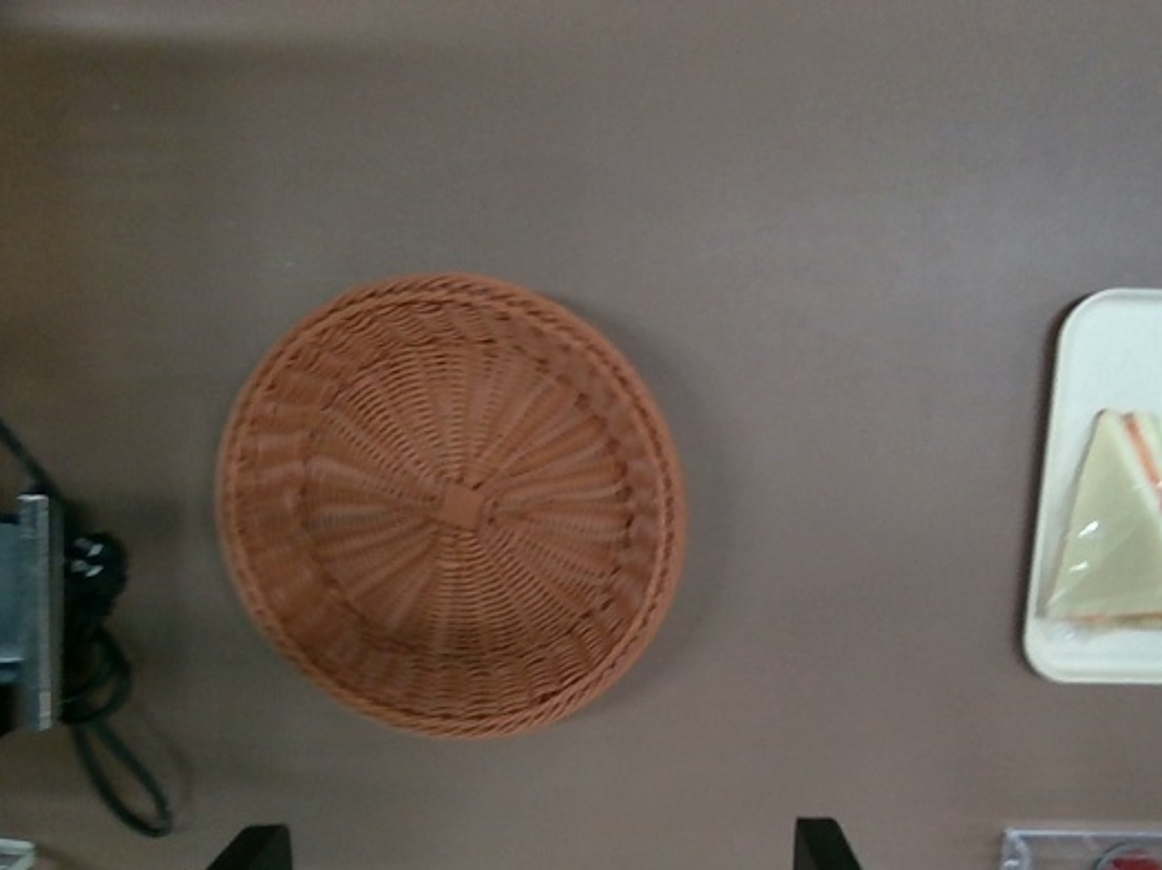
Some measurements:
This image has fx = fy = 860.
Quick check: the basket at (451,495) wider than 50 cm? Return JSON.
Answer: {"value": false}
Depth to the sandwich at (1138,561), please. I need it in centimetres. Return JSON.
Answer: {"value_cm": 58.4}
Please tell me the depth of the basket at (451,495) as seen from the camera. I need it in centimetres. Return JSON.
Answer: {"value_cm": 57.7}
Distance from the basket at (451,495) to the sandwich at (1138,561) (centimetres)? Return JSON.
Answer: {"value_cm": 47.0}
